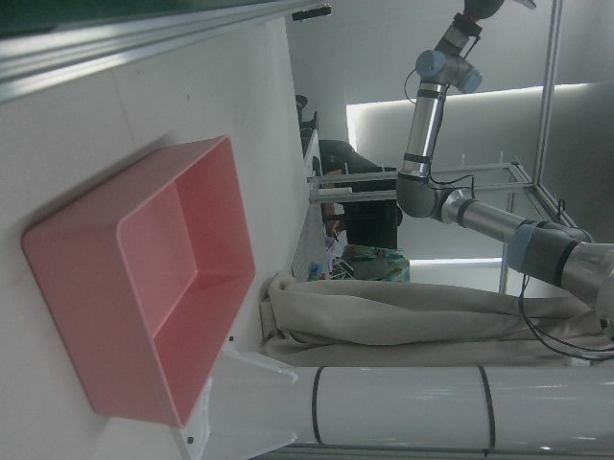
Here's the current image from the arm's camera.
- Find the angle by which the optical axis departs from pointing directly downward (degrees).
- 80°
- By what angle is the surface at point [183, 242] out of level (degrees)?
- 2°
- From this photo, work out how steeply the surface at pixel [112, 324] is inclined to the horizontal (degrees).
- 86°
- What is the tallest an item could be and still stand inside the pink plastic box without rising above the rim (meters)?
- 0.10 metres
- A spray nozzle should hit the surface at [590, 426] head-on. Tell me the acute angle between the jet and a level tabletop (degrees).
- 1°
